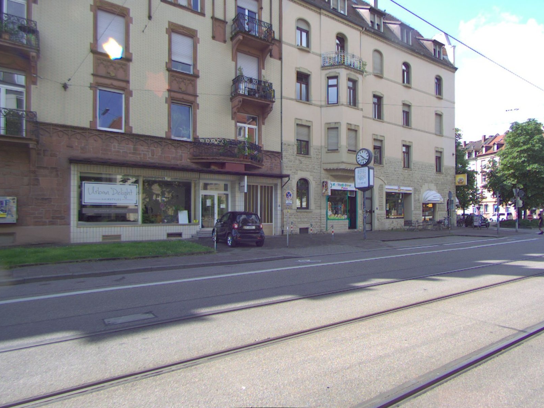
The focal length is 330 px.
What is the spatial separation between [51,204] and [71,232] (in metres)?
1.40

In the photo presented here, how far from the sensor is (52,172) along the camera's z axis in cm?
1450

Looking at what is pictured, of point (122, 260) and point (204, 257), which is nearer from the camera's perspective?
point (122, 260)

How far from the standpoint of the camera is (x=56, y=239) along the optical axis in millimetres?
14538

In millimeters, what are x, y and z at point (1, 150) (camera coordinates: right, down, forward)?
(-10921, -2065, 13571)

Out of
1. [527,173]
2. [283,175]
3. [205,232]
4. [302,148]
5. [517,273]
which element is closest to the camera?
[517,273]

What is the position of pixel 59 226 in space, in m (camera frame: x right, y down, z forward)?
(-9.26, 0.94, 14.61)

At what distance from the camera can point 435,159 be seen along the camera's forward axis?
32478 millimetres

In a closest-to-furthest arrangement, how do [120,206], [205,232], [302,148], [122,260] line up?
1. [122,260]
2. [205,232]
3. [120,206]
4. [302,148]

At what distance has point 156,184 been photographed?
22.2m

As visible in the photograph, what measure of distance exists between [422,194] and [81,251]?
90.2 feet

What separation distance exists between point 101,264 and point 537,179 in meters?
50.3

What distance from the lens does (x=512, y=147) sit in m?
44.2

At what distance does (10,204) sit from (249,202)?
1146 cm

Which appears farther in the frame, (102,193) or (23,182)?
(102,193)

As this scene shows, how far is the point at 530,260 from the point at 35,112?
1927cm

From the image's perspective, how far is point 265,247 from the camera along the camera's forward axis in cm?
1430

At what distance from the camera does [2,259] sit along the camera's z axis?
360 inches

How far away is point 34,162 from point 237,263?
1029 cm

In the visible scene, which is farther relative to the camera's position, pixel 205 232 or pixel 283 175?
pixel 283 175

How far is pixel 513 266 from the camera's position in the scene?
363 inches

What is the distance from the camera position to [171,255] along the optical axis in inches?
449

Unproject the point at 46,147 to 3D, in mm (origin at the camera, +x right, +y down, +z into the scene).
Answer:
(-9713, -2345, 14475)
